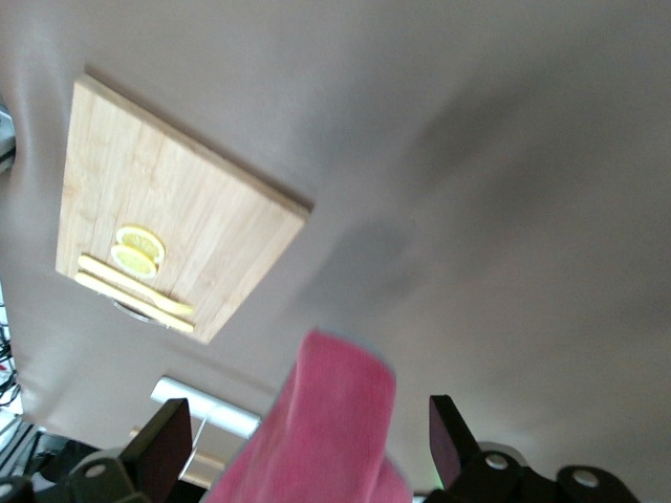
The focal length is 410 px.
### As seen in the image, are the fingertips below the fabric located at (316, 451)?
no

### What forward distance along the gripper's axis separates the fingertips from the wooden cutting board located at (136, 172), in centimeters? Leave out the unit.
25.8

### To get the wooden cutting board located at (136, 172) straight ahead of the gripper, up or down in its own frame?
up

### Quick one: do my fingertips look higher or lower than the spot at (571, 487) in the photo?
higher

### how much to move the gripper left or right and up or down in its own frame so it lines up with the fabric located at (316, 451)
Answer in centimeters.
left 0.1; down 5.8

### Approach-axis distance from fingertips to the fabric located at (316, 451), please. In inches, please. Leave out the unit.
2.2

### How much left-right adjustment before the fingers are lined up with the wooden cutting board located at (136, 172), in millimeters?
left 189

